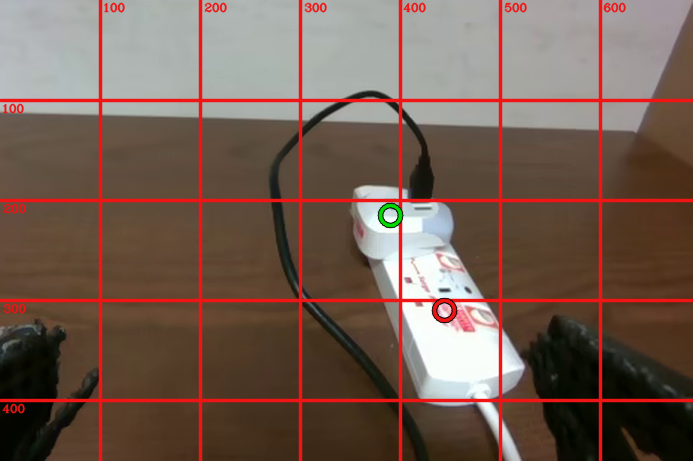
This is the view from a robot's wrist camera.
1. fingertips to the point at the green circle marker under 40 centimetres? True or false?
true
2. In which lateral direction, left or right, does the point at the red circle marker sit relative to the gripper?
right
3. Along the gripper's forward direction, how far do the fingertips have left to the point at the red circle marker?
17.7 centimetres
